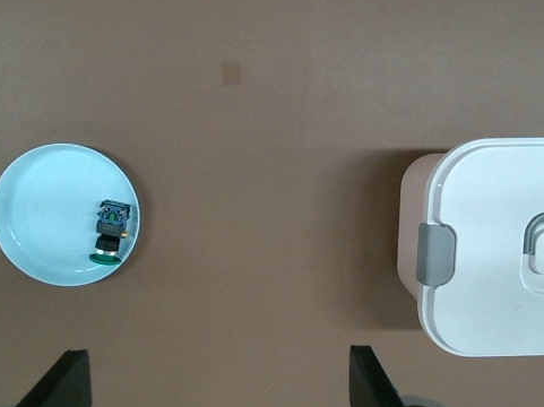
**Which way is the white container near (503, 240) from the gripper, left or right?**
With respect to the fingers, the white container near (503, 240) is located on the right.

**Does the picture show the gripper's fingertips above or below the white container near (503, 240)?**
In the picture, the gripper's fingertips are below the white container near (503, 240).

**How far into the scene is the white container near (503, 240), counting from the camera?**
The camera depth at the white container near (503, 240) is 0.448 metres.

